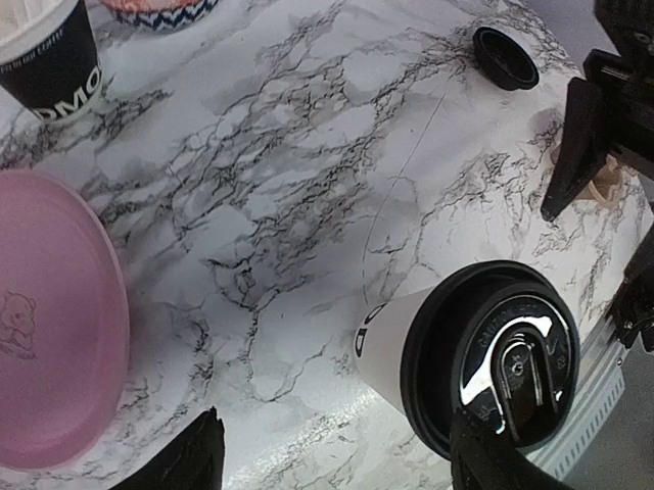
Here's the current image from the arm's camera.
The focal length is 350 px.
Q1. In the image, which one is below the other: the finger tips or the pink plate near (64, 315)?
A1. the finger tips

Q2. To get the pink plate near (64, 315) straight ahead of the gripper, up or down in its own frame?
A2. down

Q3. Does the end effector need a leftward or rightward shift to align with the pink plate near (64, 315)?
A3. left

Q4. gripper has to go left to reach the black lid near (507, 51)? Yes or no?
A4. no

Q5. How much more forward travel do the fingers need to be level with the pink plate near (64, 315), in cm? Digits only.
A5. 7.8

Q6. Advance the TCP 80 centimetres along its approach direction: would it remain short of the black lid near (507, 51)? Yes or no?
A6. no

